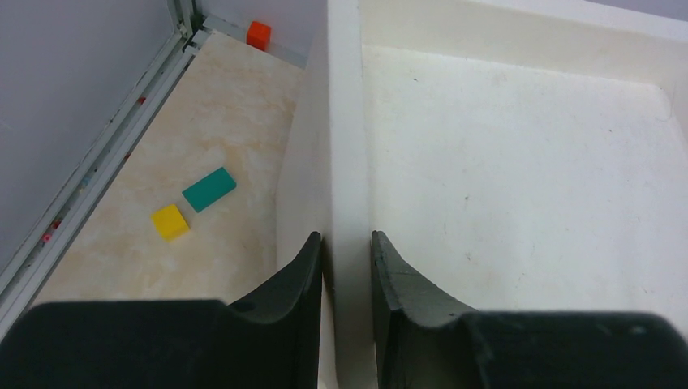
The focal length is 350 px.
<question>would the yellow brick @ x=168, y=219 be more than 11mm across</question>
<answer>Yes</answer>
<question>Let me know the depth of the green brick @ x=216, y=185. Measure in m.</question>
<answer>0.373</answer>
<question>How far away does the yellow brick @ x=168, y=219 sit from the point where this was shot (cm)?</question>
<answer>33.9</answer>
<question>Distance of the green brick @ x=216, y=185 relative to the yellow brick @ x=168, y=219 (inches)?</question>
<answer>2.3</answer>
